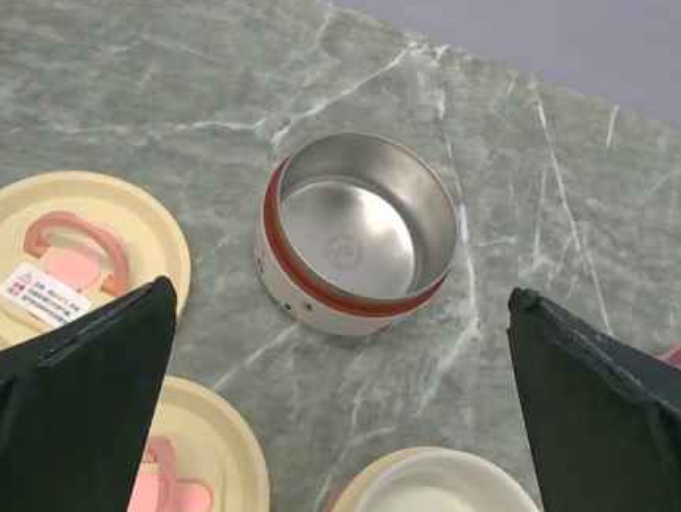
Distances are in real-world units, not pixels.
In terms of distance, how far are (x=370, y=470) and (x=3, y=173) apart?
10.08 inches

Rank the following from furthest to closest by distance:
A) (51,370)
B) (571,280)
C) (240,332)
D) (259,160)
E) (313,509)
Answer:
1. (571,280)
2. (259,160)
3. (240,332)
4. (313,509)
5. (51,370)

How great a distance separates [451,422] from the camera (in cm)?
36.8

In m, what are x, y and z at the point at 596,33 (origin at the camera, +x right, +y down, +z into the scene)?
(0.220, -0.191, 0.512)

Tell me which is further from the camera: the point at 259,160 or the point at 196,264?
the point at 259,160

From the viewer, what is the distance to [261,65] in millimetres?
446

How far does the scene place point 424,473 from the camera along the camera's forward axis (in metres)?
0.308

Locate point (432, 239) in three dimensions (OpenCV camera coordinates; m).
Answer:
(0.058, -0.011, 0.386)

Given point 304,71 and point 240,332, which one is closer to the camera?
point 240,332

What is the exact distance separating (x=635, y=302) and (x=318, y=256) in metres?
0.251

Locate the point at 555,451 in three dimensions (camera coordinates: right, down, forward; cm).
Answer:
(3.9, 3.6, 11.3)

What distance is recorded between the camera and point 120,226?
34.5 cm

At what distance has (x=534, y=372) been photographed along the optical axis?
0.126m

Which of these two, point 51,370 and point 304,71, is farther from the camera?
point 304,71

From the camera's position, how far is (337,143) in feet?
1.209

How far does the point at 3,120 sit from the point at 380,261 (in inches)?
9.40

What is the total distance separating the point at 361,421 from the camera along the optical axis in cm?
35.1

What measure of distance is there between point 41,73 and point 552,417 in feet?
1.249

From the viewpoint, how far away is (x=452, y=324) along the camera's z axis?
399mm

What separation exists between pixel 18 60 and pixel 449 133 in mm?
302

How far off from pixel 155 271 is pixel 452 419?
0.191 meters

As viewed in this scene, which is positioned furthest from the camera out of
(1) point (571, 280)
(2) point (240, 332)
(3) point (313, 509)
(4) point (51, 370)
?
(1) point (571, 280)

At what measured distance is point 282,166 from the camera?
34.3 centimetres
